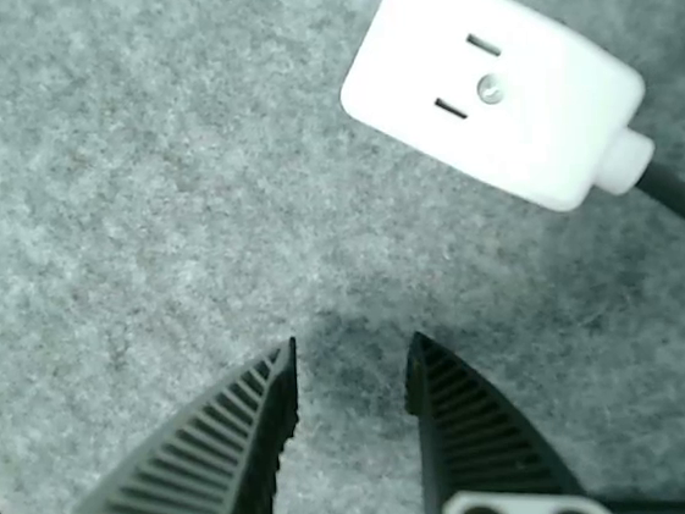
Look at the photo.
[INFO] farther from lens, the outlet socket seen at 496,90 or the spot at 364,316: the spot at 364,316
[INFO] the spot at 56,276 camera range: 12.6 cm
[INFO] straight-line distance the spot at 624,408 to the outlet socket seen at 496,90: 7.8 cm
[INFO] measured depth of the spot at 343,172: 11.7 cm
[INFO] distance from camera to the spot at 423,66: 9.5 cm
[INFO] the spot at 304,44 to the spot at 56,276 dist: 7.6 cm
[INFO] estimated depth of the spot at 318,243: 12.0 cm
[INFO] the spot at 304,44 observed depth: 11.3 cm
